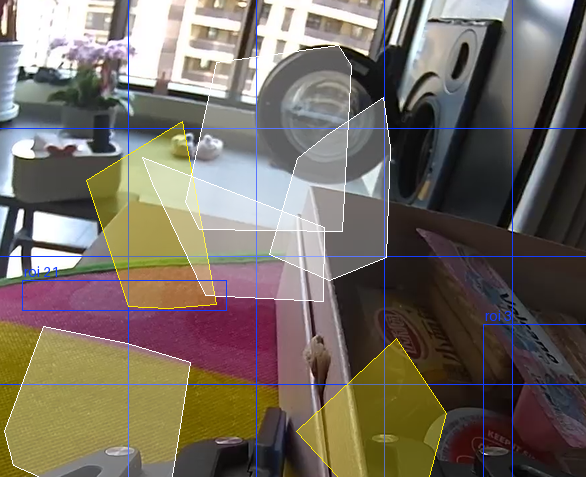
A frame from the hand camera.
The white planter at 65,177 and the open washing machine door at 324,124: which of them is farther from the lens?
the open washing machine door
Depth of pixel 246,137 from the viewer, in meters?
about 2.52 m
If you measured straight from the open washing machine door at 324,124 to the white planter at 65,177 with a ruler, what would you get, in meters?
about 1.06 m
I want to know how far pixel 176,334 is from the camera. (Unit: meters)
about 0.21 m
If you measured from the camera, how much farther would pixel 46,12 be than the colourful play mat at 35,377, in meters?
about 2.25 m
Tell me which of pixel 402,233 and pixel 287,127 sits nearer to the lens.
pixel 402,233
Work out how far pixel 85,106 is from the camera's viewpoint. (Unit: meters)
about 2.05 m
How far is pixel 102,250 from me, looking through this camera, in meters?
about 0.28 m
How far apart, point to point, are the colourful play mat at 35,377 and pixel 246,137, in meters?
about 2.42 m
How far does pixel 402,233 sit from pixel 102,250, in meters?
about 0.17 m
